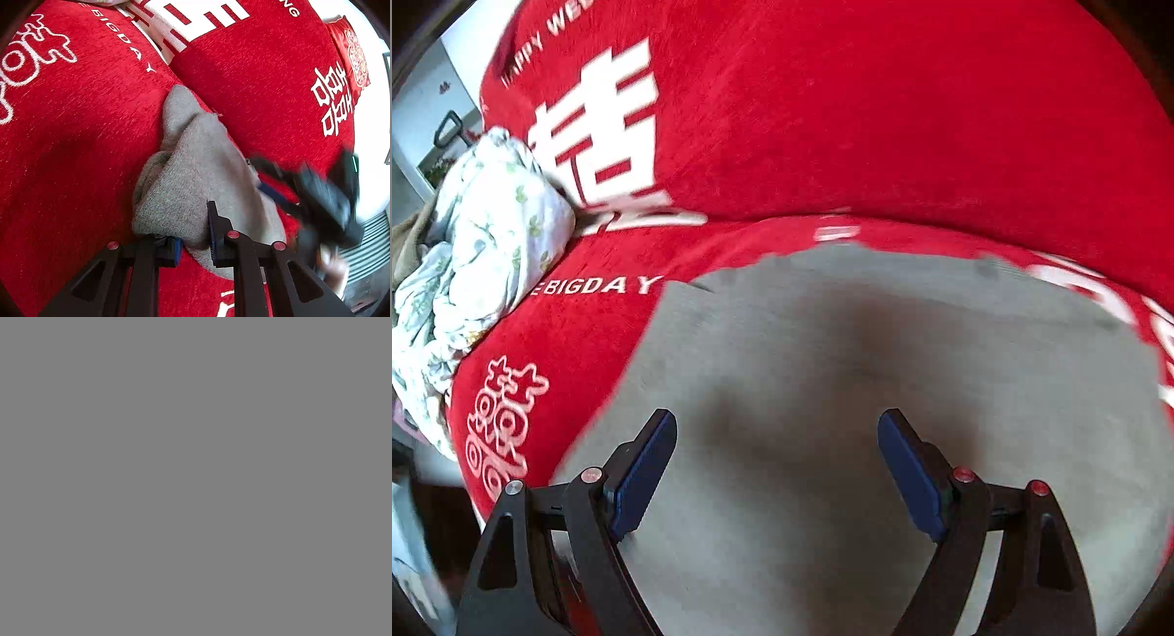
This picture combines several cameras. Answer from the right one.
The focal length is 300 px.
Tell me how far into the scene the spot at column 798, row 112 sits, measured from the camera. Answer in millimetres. 189
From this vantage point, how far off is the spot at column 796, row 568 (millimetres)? 115
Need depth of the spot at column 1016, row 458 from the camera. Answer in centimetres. 11.5
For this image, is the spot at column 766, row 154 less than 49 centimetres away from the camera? yes
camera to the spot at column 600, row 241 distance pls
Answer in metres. 0.379
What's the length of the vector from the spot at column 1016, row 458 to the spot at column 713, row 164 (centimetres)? 33.5
